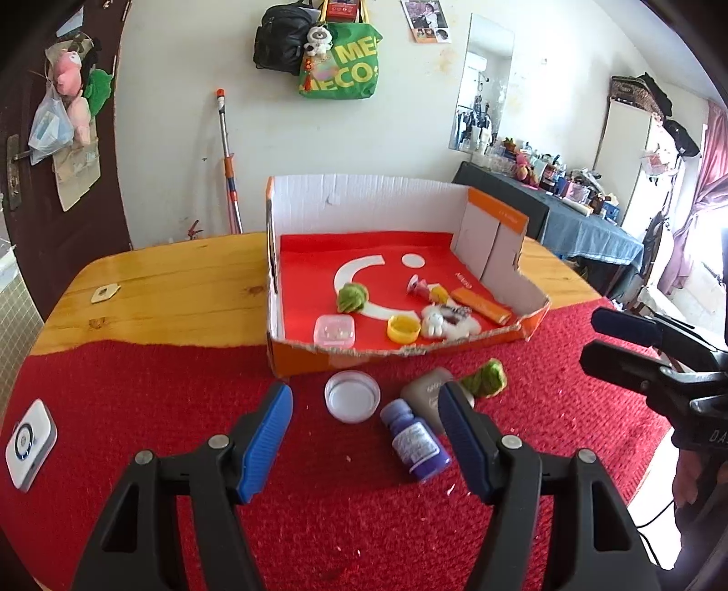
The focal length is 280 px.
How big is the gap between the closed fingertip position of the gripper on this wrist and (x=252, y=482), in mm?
73

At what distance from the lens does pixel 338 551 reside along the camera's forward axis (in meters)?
0.122

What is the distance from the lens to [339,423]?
0.192 m

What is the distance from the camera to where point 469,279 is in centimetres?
35.9

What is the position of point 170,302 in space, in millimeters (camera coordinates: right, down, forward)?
(-229, -16, 273)

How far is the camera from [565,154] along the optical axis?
4.143 ft

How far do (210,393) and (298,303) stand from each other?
0.131m

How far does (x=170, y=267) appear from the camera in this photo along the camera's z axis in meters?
0.326

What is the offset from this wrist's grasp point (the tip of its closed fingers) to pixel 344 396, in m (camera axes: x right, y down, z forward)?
(-0.015, 0.027, 0.076)

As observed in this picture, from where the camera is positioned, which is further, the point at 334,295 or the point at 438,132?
the point at 438,132

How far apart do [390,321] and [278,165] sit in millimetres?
1210

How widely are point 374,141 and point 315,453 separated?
1.351m

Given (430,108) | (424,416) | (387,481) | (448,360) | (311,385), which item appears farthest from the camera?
(430,108)

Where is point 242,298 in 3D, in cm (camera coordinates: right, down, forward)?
(-13.7, -2.0, 29.3)

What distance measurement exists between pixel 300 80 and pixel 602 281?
205.5 centimetres

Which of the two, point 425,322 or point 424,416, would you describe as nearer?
point 424,416

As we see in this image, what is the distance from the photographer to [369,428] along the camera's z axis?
192 mm

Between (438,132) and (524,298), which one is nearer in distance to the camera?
(524,298)

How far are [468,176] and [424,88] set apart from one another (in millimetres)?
507

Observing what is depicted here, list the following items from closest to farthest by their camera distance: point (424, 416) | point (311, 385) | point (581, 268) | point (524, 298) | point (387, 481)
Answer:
point (387, 481), point (424, 416), point (311, 385), point (524, 298), point (581, 268)

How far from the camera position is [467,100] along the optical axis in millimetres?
1038

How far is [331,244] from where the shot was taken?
0.366m

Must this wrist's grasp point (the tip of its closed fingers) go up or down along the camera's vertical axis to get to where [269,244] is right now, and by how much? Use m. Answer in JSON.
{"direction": "up", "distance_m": 0.098}

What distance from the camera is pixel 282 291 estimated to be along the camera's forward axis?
11.79 inches

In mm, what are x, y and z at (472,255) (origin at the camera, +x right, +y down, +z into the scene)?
(158, -88, 381)

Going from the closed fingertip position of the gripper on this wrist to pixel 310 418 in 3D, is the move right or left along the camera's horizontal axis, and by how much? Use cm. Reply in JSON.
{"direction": "left", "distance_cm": 3.9}

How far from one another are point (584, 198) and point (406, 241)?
1492 mm
